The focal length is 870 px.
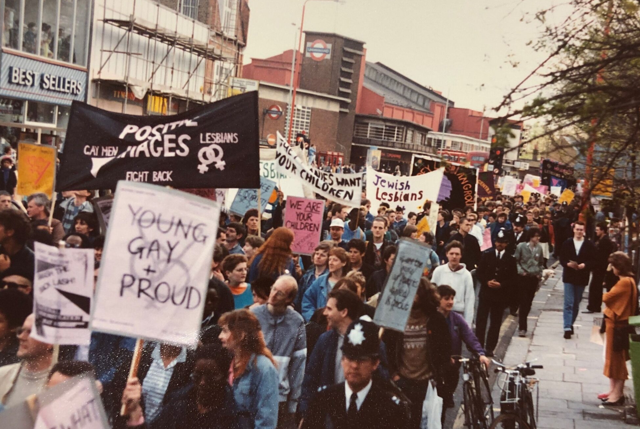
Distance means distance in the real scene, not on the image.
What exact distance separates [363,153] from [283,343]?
20564 mm

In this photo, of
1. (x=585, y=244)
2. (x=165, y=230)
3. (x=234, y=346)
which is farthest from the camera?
(x=585, y=244)

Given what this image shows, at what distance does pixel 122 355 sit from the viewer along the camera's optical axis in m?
5.51

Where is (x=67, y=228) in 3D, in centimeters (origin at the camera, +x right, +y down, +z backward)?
(-312, 17, -1090)

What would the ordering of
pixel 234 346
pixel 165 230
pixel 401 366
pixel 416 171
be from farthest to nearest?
pixel 416 171 → pixel 401 366 → pixel 234 346 → pixel 165 230

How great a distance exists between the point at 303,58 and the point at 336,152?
5.50 m

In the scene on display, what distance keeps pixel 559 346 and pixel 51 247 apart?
32.0 feet

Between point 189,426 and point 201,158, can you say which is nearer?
point 189,426

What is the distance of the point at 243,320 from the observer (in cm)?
546

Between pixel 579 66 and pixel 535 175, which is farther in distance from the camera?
pixel 535 175

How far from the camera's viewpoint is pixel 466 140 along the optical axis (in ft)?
34.4

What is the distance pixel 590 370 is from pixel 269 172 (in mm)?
6360

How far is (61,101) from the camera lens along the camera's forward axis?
21.2 metres

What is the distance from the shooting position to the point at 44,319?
195 inches

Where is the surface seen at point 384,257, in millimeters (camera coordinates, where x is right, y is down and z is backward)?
(706, 466, -9466)

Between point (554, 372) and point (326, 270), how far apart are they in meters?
4.34

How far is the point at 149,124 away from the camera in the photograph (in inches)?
228

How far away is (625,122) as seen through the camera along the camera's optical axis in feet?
22.3

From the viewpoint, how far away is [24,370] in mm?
4637

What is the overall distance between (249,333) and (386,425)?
1.02 meters

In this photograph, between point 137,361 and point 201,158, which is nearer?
point 137,361

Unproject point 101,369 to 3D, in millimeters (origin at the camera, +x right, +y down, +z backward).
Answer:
(-1320, 942, -5352)

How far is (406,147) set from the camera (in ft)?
65.3
